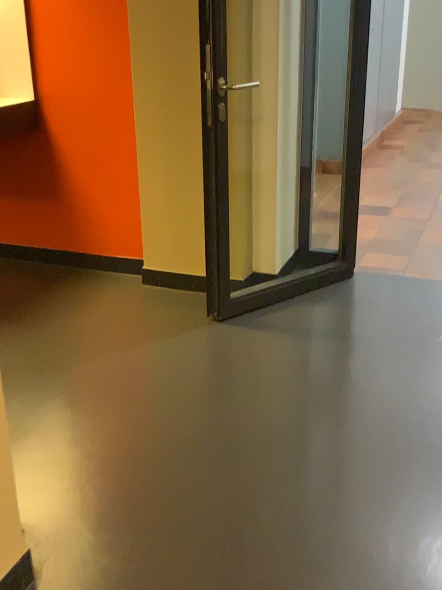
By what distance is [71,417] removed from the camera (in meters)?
2.58

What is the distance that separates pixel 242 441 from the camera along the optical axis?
2.43 m

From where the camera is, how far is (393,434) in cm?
246

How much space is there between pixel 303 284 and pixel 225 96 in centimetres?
108

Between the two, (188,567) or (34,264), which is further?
(34,264)

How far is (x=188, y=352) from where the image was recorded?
3.04 metres

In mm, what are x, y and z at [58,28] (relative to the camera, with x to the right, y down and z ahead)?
(-809, -1326, 3558)

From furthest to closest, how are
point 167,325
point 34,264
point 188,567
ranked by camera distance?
point 34,264 > point 167,325 > point 188,567

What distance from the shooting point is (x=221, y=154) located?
3063 mm

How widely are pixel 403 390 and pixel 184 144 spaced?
1507 millimetres

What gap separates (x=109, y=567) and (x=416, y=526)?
0.85 m

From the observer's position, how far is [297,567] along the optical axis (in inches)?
74.2

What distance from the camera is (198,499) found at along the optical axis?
215 centimetres

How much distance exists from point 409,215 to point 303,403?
254 cm

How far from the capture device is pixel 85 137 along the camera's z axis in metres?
3.72

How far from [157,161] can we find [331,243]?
1381 mm

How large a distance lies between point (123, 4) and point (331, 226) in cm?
196

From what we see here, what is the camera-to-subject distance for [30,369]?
291cm

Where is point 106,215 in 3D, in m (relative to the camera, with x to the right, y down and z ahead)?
(-0.62, -0.42, 3.86)

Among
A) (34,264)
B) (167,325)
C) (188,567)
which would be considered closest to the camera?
(188,567)

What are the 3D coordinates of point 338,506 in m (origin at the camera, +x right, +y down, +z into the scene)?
(0.34, 0.61, 2.11)

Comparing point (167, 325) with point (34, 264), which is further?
point (34, 264)
